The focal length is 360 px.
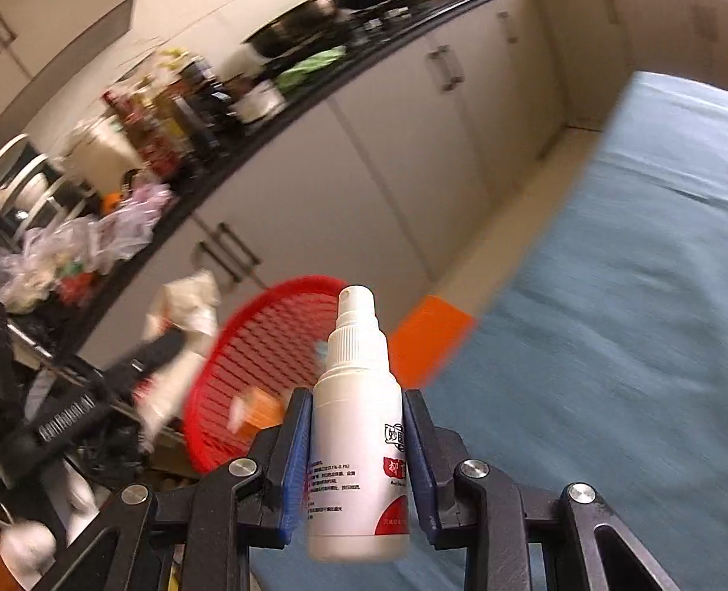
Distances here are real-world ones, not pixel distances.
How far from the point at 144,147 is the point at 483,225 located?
109.5cm

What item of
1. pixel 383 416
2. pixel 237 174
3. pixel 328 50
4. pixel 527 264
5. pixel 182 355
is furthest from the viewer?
pixel 328 50

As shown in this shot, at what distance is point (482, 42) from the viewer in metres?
0.92

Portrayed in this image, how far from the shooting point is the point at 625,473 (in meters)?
0.13

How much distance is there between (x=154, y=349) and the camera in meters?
0.18

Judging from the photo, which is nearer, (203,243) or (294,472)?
(294,472)

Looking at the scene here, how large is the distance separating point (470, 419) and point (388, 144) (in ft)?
2.66

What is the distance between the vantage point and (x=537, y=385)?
188mm

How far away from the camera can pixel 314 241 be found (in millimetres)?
842

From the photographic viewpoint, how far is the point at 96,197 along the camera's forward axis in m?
0.77

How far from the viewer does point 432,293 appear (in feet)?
3.92

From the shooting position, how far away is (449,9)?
80.0 centimetres

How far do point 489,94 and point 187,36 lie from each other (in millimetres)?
1022

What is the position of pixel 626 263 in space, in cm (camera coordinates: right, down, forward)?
(18.1, -2.3, 20.2)

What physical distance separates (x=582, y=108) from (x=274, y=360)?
1.72 m

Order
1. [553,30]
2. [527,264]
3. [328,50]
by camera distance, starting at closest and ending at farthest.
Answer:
[527,264]
[328,50]
[553,30]

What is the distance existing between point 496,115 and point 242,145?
0.88 metres

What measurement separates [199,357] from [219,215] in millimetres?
545

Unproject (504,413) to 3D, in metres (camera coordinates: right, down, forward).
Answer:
(0.080, 0.067, 0.187)

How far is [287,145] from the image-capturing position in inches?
27.90

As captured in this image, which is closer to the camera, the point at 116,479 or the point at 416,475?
the point at 416,475

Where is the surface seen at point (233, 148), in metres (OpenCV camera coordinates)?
(-0.260, -0.298, 0.651)

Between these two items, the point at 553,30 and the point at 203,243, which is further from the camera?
the point at 553,30
